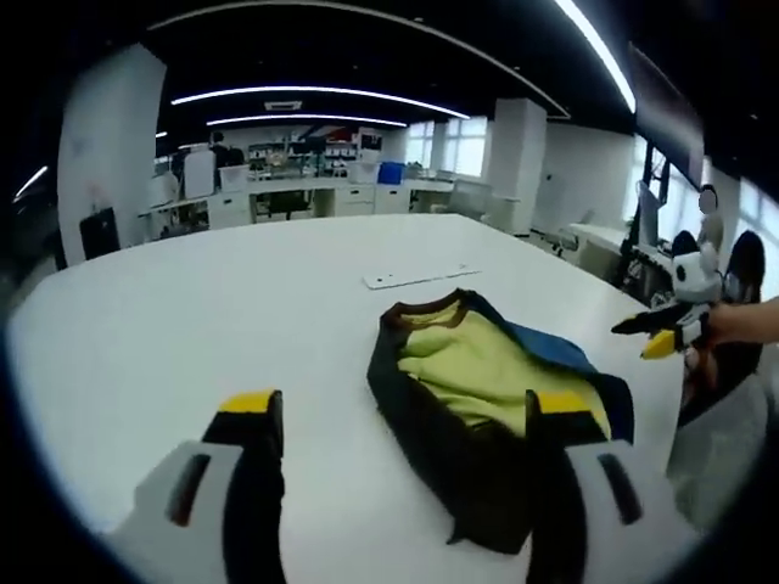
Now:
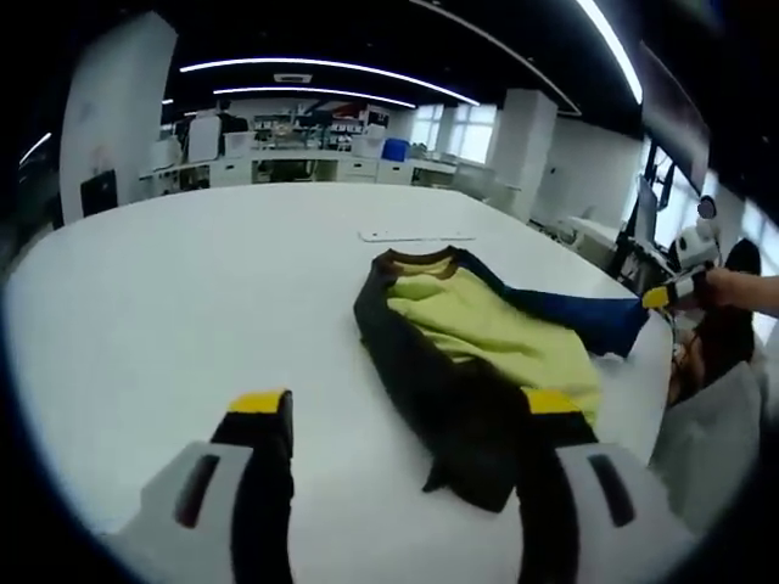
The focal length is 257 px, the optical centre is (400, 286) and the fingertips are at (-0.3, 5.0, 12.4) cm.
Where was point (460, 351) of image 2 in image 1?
[475, 412]
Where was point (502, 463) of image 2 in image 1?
[519, 508]
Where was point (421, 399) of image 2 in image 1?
[438, 460]
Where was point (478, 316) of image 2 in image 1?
[491, 367]
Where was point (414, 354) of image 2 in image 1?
[428, 417]
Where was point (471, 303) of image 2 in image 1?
[482, 352]
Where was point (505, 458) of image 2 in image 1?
[522, 502]
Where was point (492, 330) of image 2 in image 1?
[505, 382]
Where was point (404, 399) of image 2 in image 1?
[423, 464]
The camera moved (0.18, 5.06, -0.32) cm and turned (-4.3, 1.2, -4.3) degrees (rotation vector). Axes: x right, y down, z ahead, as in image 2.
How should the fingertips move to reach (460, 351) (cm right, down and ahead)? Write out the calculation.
In image 1: (475, 412)
Lens distortion: too large to triangulate
Estimated depth ≈ 24.0 cm
Right of the camera ≈ 5.8 cm
Down from the camera ≈ 6.3 cm
From the fingertips = (right, down, depth) - fingertips = (5.8, 6.3, 24.0) - (-0.3, 5.0, 12.4) = (6.1, 1.3, 11.6) cm
Is that point where the fingertips would close? no
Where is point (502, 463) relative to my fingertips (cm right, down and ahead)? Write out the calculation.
In image 1: (519, 508)
Lens distortion: too large to triangulate
Estimated depth ≈ 13.7 cm
Right of the camera ≈ 7.1 cm
Down from the camera ≈ 12.4 cm
From the fingertips = (right, down, depth) - fingertips = (7.1, 12.4, 13.7) - (-0.3, 5.0, 12.4) = (7.4, 7.4, 1.3) cm
Is that point where the fingertips would close? no
